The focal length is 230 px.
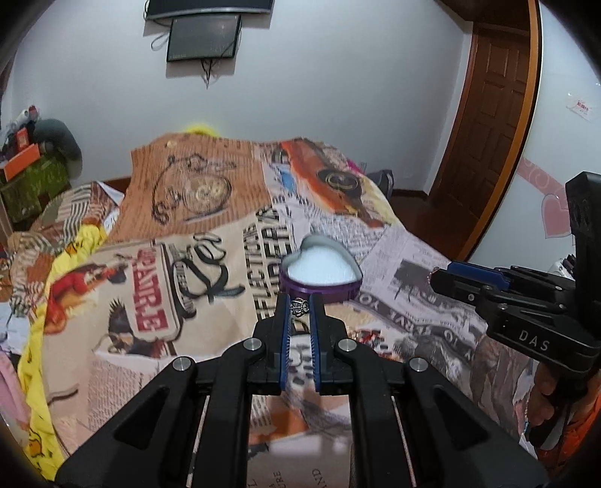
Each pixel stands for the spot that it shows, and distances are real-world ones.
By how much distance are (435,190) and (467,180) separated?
1.288 feet

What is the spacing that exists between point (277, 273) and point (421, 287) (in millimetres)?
207

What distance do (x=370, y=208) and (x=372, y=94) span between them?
120.0 centimetres

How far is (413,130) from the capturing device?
1.64 metres

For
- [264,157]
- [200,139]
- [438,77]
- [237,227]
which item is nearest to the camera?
[237,227]

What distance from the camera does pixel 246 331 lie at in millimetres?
210

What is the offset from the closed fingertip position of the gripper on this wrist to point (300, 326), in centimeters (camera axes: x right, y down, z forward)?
(0.0, 5.4, 10.2)

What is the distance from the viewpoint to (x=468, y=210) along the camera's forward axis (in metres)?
1.60

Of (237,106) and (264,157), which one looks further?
(237,106)

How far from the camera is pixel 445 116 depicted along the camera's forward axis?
159.9 centimetres

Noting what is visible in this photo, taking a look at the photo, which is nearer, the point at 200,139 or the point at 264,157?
the point at 200,139

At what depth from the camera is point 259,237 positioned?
1.087ft

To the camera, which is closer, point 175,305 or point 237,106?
point 175,305

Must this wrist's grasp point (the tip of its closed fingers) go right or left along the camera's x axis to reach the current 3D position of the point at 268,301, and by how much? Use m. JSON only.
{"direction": "left", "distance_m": 0.036}

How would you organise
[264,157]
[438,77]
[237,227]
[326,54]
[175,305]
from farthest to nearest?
[438,77], [326,54], [264,157], [237,227], [175,305]

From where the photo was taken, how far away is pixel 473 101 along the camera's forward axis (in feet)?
4.21

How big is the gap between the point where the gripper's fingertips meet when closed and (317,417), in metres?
0.11

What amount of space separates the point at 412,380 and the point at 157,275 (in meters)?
0.30

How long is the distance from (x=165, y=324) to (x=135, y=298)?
51 millimetres

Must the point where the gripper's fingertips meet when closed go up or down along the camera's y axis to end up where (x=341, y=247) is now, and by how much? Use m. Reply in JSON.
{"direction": "up", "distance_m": 0.028}

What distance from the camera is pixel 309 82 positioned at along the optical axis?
3.959 feet

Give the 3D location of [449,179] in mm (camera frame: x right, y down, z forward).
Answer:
(1368, -574, 1763)

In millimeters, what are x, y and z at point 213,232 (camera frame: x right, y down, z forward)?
(-151, -17, 381)

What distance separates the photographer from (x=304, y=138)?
0.83 m

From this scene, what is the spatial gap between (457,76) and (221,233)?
238.0cm

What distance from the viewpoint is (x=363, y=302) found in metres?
0.27

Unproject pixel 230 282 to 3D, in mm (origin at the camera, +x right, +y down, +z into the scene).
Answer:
(-86, 49, 268)
